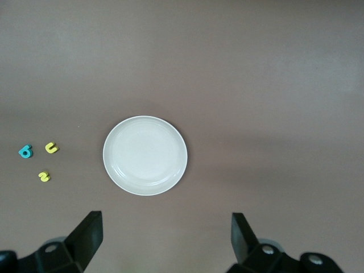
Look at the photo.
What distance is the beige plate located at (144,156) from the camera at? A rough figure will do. 0.54 meters.
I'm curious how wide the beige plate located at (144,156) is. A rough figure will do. I'd say 0.20 meters.
